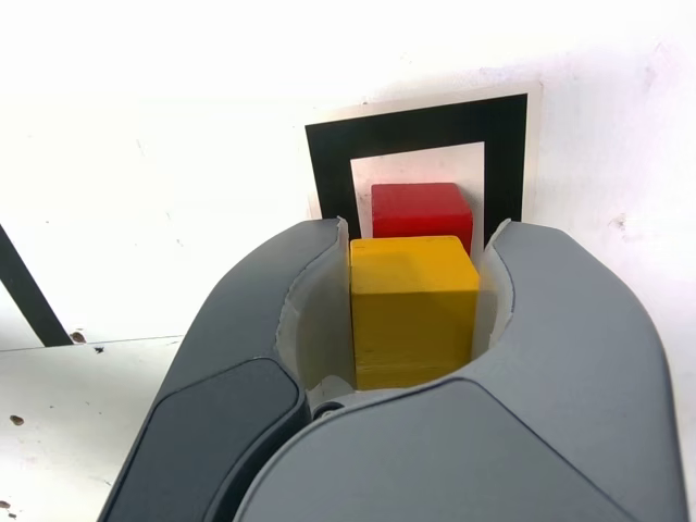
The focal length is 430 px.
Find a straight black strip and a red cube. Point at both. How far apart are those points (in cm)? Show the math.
Straight black strip: pixel (24, 291), depth ≈ 24.5 cm
Red cube: pixel (423, 212), depth ≈ 17.1 cm
Offset in the image plane ≈ 22.2 cm
Depth offset = 24.5 − 17.1 = 7.4 cm
Straight-line distance = √(offset in the image plane² + depth offset²) = √(22.2² + 7.4²) = 23.4 cm
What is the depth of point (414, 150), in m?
0.195
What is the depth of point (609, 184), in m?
0.198
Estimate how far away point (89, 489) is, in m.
0.339
